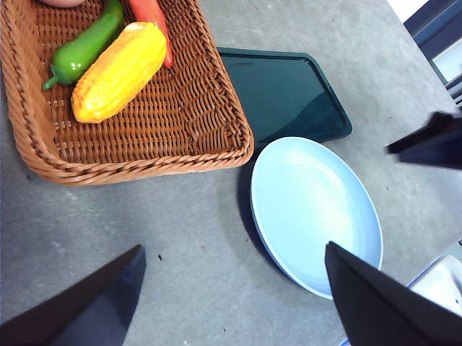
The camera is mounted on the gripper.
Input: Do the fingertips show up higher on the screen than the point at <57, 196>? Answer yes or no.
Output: no
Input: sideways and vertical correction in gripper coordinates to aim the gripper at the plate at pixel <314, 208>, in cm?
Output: 9.7 cm to the right, 11.6 cm down
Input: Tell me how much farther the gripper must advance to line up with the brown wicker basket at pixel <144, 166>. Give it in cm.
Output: about 13.3 cm
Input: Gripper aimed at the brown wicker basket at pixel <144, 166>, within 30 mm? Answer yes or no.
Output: no
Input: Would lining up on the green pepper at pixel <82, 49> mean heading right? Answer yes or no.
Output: no
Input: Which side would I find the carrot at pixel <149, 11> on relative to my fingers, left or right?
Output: left
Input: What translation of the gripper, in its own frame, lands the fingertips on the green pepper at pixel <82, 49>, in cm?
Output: 14.1 cm to the left, 7.2 cm up, 21.6 cm forward
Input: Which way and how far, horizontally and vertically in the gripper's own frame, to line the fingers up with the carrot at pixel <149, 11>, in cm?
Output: 9.7 cm to the left, 11.2 cm up
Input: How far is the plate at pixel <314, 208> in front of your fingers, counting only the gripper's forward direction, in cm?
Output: about 26.8 cm
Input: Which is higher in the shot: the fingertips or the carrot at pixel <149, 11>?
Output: the carrot at pixel <149, 11>
